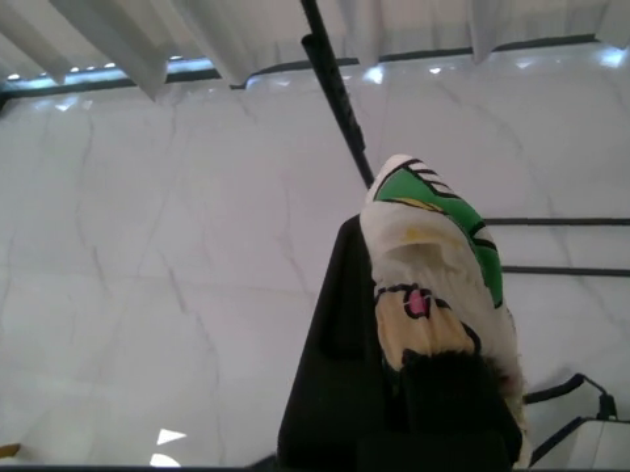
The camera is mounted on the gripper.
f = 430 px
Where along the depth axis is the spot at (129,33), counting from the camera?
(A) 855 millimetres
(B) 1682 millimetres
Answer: (B) 1682 millimetres
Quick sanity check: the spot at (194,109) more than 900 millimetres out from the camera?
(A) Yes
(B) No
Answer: (A) Yes
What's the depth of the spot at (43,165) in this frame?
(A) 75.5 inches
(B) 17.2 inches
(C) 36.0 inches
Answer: (A) 75.5 inches
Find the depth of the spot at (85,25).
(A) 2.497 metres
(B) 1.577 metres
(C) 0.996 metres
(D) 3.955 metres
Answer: (B) 1.577 metres
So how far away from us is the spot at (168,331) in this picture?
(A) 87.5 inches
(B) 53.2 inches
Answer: (B) 53.2 inches
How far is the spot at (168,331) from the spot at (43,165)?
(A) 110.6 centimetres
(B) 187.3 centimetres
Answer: (A) 110.6 centimetres
